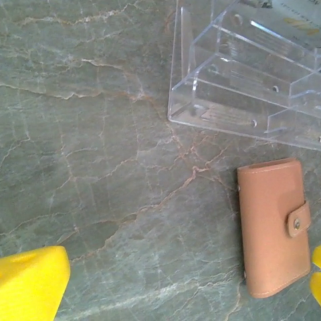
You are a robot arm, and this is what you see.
Aligning the TCP with the wallet near 272,230 requires a shift to the right.
Projected onto the approach axis, the distance from the fingertips to the wallet near 272,230 comes to 98 mm.
